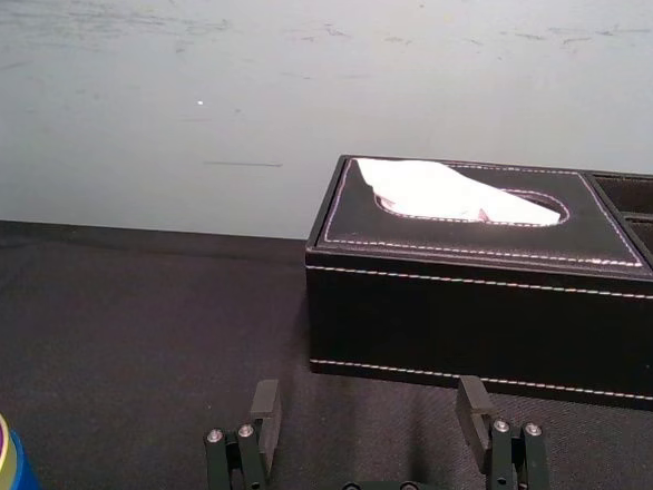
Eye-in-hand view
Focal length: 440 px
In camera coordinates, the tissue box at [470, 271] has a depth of 0.21 m.
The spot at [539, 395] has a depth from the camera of 0.26 m.
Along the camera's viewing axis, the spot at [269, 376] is 0.28 m out.
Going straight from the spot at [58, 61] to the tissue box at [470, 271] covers 0.66 m.
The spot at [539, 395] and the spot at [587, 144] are 0.43 m apart.
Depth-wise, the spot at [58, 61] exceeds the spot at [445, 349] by 0.37 m.
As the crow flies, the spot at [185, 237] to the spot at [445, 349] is 0.26 m.
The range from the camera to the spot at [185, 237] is 0.41 m.
